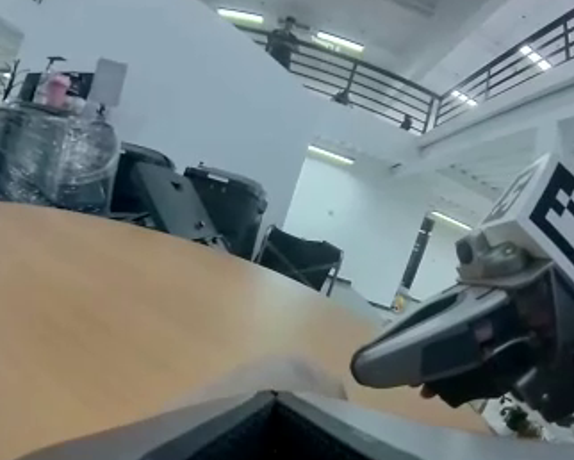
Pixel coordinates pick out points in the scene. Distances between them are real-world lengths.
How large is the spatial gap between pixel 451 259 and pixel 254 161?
4635 millimetres

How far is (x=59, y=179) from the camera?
36.31 inches

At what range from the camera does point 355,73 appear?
3.737m

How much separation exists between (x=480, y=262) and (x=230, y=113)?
2461 mm

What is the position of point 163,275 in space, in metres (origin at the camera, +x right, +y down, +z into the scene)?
(-0.208, 0.074, 0.421)

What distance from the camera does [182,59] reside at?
7.126 feet

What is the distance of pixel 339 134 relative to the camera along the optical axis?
3.842m

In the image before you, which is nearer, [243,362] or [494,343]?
[494,343]

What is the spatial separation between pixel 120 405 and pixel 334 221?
15.642 ft

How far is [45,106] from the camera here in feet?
2.788

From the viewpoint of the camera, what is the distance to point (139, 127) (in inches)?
83.94

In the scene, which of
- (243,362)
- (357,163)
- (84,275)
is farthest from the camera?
(357,163)

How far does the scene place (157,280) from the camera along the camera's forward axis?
1.274 ft

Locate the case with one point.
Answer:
[268,373]

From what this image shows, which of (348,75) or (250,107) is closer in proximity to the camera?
(250,107)

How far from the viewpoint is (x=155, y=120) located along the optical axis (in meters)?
2.159

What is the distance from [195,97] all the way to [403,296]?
4.867 meters

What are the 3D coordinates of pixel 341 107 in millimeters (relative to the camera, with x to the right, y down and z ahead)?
(795, -1778, 3776)
